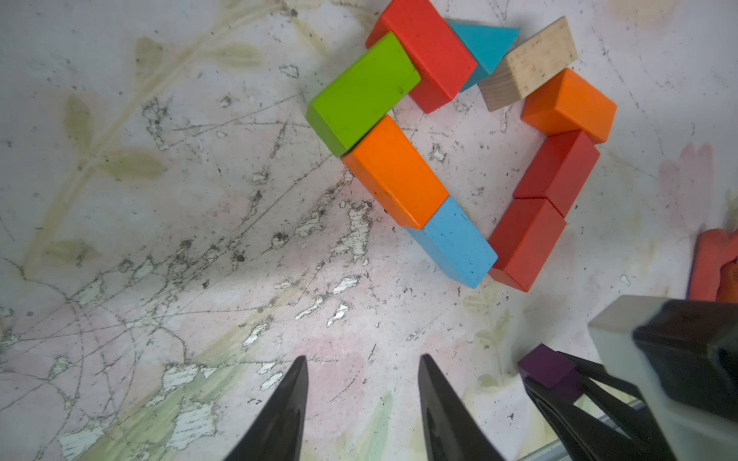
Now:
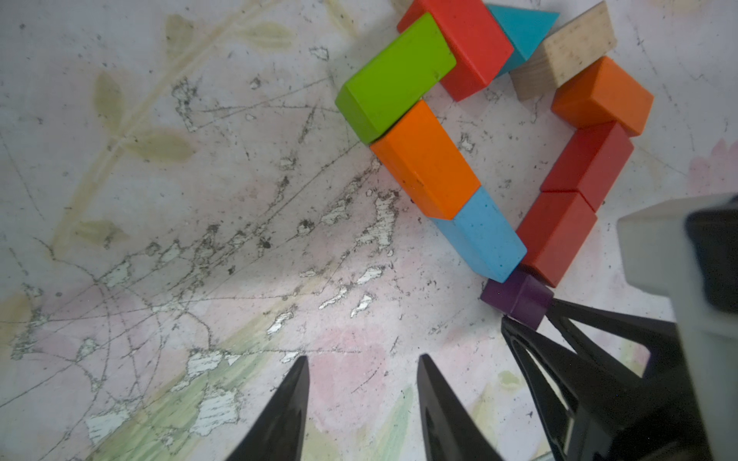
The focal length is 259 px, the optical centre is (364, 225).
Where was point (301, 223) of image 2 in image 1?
[275, 235]
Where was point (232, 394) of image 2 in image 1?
[209, 407]
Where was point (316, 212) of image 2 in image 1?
[290, 224]
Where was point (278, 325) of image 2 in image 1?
[254, 337]
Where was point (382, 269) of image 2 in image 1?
[357, 278]
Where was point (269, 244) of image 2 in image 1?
[243, 258]
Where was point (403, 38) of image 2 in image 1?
[368, 56]
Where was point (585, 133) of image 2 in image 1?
[553, 142]
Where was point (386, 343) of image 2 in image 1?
[364, 351]
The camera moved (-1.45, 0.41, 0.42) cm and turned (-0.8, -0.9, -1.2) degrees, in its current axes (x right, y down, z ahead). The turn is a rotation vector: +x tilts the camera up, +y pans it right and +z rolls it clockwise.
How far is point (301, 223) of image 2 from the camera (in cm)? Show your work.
Same point in image 1: (275, 235)
Lens distortion: small
With the camera's turn undone = (275, 235) rotated by (0.8, 0.9, 1.2) degrees = (279, 230)
Shift in x = 279 - 301 = -22 px
Pixels from centre = 279 - 364 = -85 px
Depth = (focal length × move right - pixels from centre × move ahead) / shift = (259 × (-1.45) - (-85) × 0.42) / (-22) = (-375.55 - (-35.7)) / (-22) = -339.85 / (-22) = 15.4 cm
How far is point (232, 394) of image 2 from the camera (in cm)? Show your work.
Same point in image 1: (209, 407)
Lens distortion: small, but non-square pixels can throw off triangulation
Estimated depth ≈ 15.4 cm
